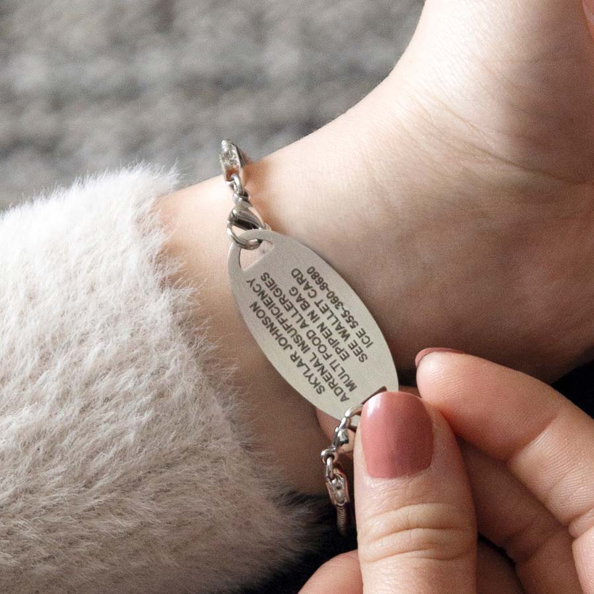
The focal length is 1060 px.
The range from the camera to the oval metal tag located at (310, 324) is 7 inches.
